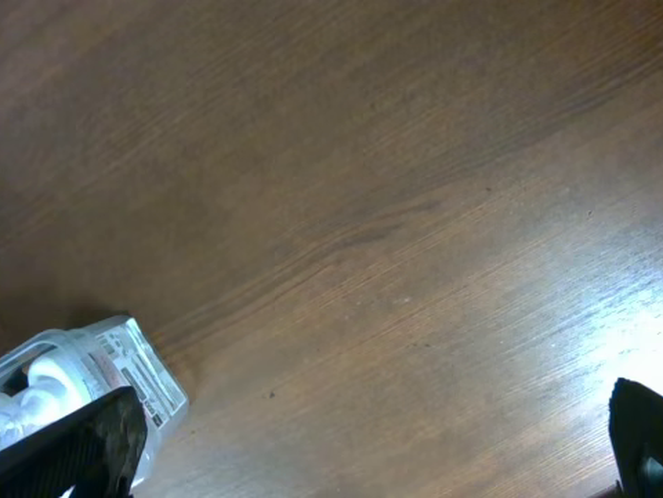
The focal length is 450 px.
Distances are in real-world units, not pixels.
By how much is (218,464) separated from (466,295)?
286 mm

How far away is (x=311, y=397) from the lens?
41.7 cm

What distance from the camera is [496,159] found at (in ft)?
1.206

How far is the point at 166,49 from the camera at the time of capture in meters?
0.394

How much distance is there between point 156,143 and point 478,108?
280 millimetres

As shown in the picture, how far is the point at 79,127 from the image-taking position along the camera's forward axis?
41.3 cm

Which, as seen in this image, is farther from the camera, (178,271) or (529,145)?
(178,271)

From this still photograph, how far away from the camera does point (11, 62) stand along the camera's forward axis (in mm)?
414

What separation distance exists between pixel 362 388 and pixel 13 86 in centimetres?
41.6

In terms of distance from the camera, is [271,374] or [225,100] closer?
[225,100]

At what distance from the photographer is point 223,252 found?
410 millimetres

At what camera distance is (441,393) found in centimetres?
40.0

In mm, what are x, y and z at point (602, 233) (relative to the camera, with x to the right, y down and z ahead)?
(230, -14, 363)

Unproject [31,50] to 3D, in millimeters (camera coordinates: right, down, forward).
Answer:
(-265, -176, 410)

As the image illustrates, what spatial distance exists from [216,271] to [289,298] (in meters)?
0.071

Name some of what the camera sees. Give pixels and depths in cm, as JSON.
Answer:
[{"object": "printed label", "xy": [140, 365], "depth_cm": 39.0}]

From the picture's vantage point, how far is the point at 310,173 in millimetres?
390
